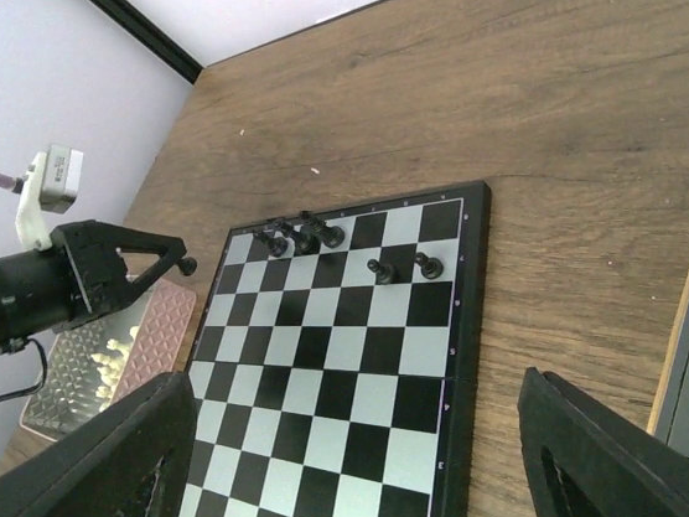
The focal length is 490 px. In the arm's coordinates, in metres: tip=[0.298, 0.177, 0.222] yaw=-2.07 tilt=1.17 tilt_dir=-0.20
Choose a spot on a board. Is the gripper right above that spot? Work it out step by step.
Board: pixel (332, 378)
Where the gripper would land: (601, 508)
Error right in the image ~ -0.150 m
Error up in the image ~ 0.088 m
Image right, in the arm's axes = (cos(yaw), sin(yaw)) = (cos(-2.07), sin(-2.07)) = (-0.479, -0.878)
Image up, in the arm's axes = (-sin(yaw), cos(yaw)) = (0.878, -0.479)
Move = error right * image right + error up * image up = -0.150 * (-0.479, -0.878) + 0.088 * (0.878, -0.479) = (0.149, 0.090) m
New position = tip + move = (0.298, 0.177) + (0.149, 0.090) = (0.447, 0.267) m
Distance to move = sqrt(0.149**2 + 0.090**2) = 0.174 m
Lined up (within 0.02 m)? 0.174 >= 0.02, so no
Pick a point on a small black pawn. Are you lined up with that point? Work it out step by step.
Small black pawn: pixel (332, 236)
Where the gripper would land: (601, 508)
Error right in the image ~ -0.145 m
Error up in the image ~ 0.201 m
Image right, in the arm's axes = (cos(yaw), sin(yaw)) = (cos(-2.07), sin(-2.07)) = (-0.479, -0.878)
Image up, in the arm's axes = (-sin(yaw), cos(yaw)) = (0.878, -0.479)
Move = error right * image right + error up * image up = -0.145 * (-0.479, -0.878) + 0.201 * (0.878, -0.479) = (0.246, 0.031) m
New position = tip + move = (0.298, 0.177) + (0.246, 0.031) = (0.544, 0.208) m
Distance to move = sqrt(0.246**2 + 0.031**2) = 0.248 m
Lined up (within 0.02 m)? 0.248 >= 0.02, so no
